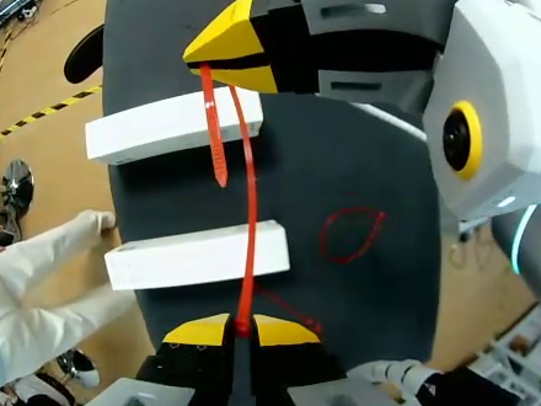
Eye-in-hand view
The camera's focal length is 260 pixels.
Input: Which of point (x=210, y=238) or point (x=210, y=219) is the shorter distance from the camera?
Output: Point (x=210, y=238) is in front.
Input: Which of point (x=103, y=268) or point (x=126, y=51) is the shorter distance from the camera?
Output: Point (x=126, y=51) is in front.
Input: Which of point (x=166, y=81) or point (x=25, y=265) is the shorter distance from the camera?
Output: Point (x=166, y=81) is in front.
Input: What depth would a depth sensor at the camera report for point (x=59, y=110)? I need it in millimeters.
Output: 1091 mm or so.
